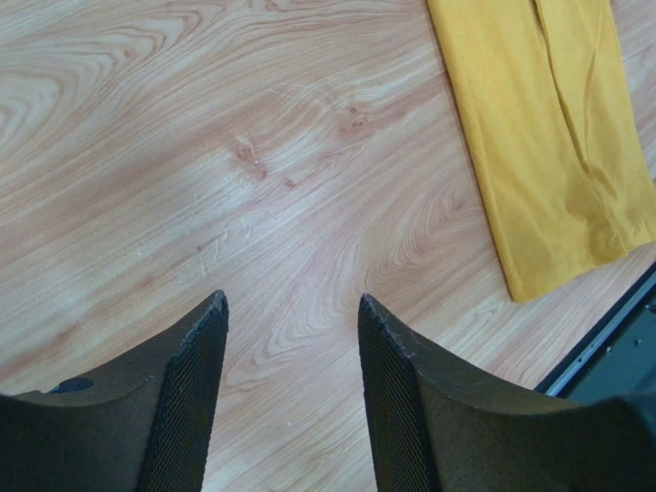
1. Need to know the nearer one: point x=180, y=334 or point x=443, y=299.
point x=180, y=334
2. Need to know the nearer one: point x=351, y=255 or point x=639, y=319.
point x=351, y=255
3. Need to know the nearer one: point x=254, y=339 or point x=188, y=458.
point x=188, y=458
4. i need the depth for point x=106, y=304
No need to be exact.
252 mm
